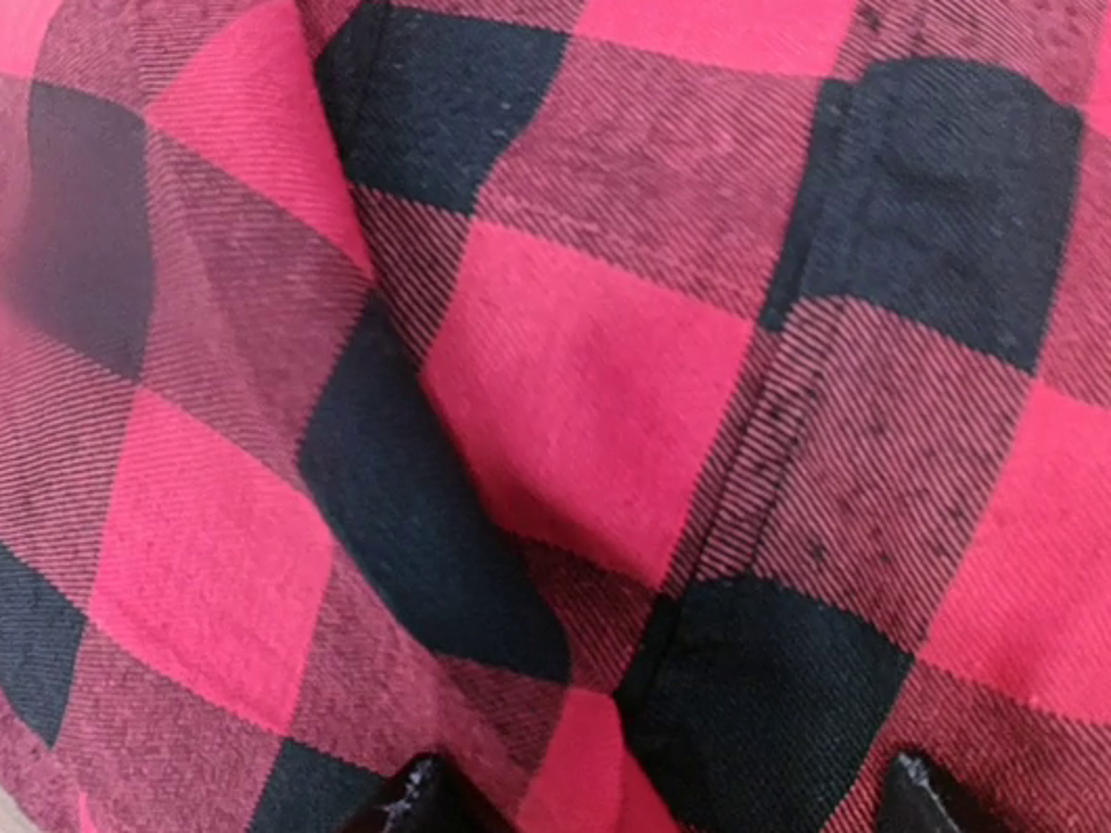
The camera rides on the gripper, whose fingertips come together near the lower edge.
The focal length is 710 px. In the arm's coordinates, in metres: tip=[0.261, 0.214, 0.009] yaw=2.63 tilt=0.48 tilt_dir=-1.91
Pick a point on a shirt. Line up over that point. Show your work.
Shirt: at (605, 381)
Spot straight below the gripper: (668, 798)
Error right in the image ≈ -0.007 m
Error up in the image ≈ 0.059 m
Image right, in the arm's axes = (cos(yaw), sin(yaw)) = (cos(2.63), sin(2.63)) = (-0.872, 0.490)
Image up, in the arm's axes = (-sin(yaw), cos(yaw)) = (-0.490, -0.872)
Move = error right * image right + error up * image up = -0.007 * (-0.872, 0.490) + 0.059 * (-0.490, -0.872) = (-0.023, -0.055) m
Goal = tip + move = (0.261, 0.214) + (-0.023, -0.055) = (0.238, 0.159) m
Length of the move = sqrt((-0.023)^2 + (-0.055)^2) = 0.060 m
Lined up before moving (within 0.02 m)? 0.060 >= 0.02, so no
